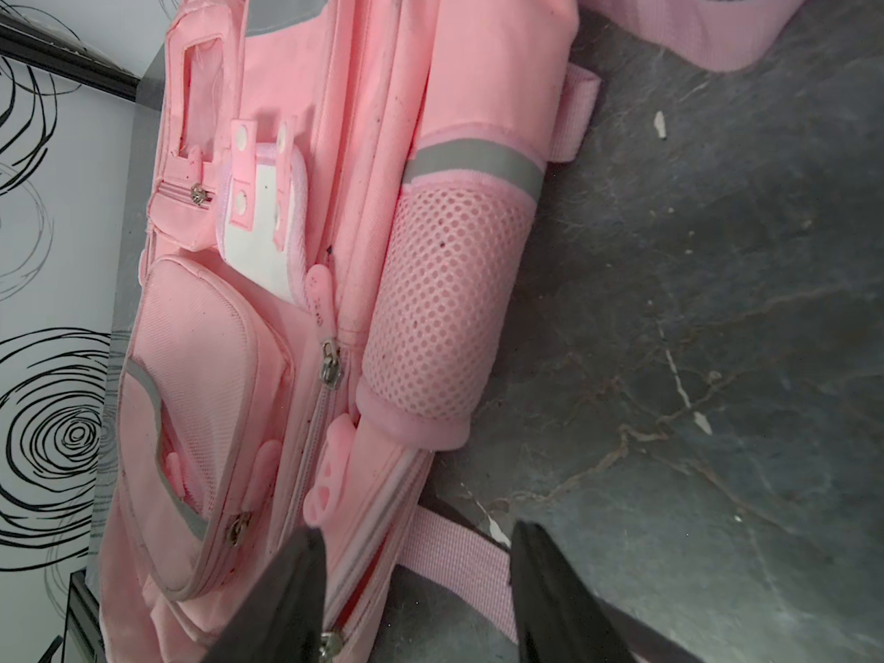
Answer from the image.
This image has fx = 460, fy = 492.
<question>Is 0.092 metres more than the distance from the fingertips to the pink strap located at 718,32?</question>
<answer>no</answer>
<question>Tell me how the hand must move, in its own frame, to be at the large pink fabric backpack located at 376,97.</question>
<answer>0.012 metres left, 0.068 metres up, 0.127 metres forward</answer>
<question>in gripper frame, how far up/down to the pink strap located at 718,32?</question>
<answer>0.089 metres up</answer>
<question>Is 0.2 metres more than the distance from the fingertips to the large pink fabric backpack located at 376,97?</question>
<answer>yes</answer>
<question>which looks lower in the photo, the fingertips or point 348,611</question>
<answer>point 348,611</answer>
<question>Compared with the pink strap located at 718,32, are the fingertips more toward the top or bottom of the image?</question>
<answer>bottom</answer>
